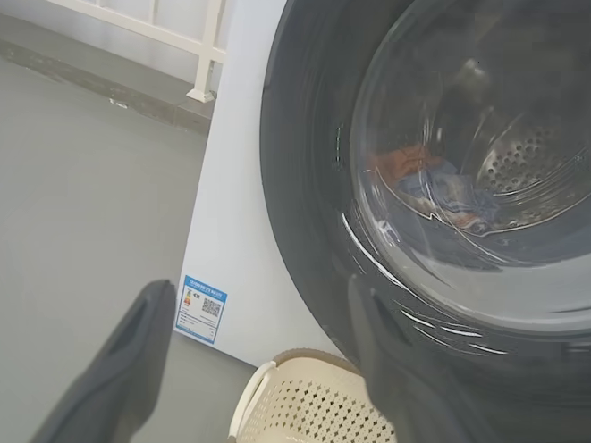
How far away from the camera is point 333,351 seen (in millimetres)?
584

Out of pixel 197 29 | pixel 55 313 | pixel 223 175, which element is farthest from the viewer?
pixel 197 29

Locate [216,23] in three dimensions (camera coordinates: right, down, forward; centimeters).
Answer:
(-19.9, -50.1, 107.0)

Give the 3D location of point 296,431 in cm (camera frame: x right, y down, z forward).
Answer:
(0.1, 28.2, 58.4)

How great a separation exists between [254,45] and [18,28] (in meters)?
1.227

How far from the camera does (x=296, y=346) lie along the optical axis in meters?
0.605

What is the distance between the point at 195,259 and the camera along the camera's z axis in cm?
57.6

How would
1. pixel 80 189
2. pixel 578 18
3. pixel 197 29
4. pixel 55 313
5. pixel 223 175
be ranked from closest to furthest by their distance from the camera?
pixel 578 18 → pixel 223 175 → pixel 55 313 → pixel 80 189 → pixel 197 29

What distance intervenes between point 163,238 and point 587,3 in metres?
0.720

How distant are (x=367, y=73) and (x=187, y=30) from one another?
2.824ft

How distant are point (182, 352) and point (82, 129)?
71.7 cm

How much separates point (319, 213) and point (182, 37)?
2.857 ft

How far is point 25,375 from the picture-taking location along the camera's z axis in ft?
1.765

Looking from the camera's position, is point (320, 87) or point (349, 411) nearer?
point (320, 87)

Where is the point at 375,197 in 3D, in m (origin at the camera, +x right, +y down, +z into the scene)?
(0.091, -0.026, 0.495)

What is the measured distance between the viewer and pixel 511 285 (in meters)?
0.499

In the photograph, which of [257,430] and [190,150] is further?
[190,150]

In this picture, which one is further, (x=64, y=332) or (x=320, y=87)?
(x=64, y=332)

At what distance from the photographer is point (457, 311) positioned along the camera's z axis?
502mm

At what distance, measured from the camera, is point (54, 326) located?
612mm

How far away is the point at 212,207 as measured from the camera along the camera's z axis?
53.3cm

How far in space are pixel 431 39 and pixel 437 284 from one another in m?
0.270

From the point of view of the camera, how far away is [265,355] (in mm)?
630
